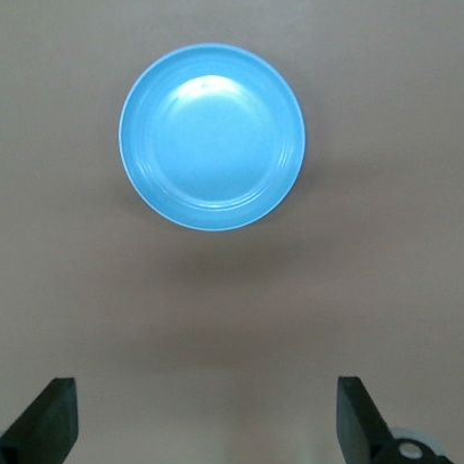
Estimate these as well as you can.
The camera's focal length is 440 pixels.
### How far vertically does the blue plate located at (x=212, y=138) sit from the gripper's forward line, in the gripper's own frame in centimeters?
Up by 12.2 cm.

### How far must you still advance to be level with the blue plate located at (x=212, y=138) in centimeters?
Approx. 33.1 cm.

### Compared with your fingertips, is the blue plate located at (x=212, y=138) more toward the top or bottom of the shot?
Top.

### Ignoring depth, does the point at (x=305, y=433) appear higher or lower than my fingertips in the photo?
Lower.

